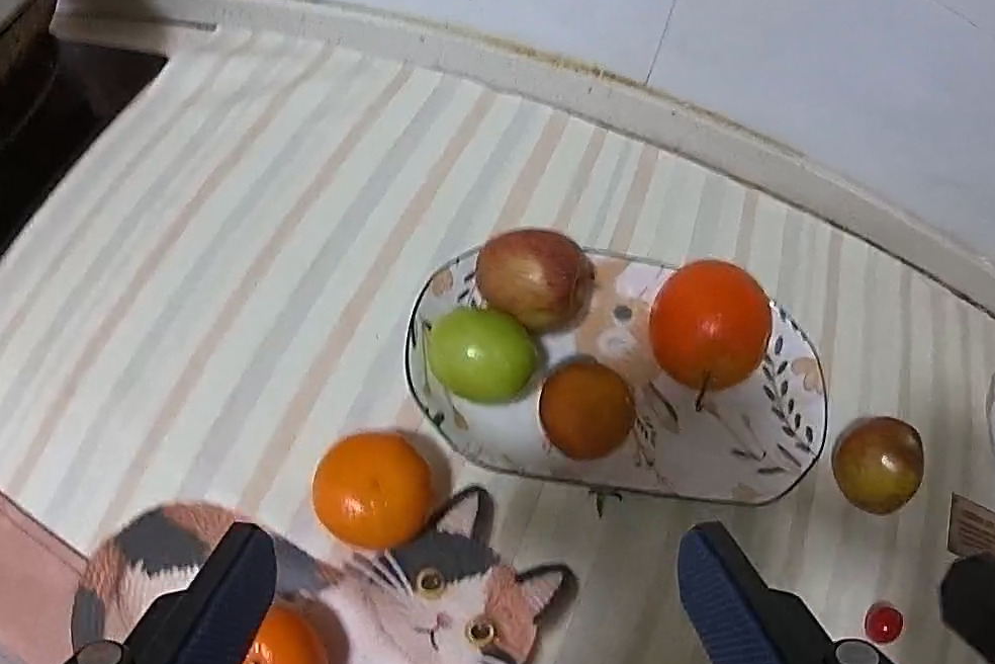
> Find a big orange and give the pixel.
(713, 324)
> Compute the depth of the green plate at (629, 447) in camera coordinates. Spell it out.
Not in this picture.
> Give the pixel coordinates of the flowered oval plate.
(733, 448)
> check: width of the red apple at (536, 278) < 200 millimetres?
Yes.
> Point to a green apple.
(482, 354)
